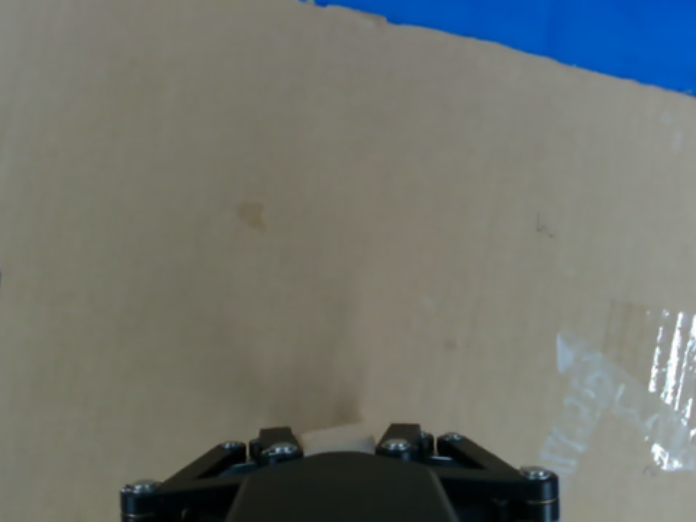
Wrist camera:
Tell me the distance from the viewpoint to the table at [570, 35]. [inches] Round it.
Estimated at 13 in.

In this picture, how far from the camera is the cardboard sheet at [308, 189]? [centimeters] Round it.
Estimated at 30 cm.

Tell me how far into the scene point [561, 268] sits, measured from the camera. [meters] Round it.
The camera is 0.31 m from point [561, 268].

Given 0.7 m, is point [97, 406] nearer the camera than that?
Yes

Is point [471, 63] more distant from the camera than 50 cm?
No

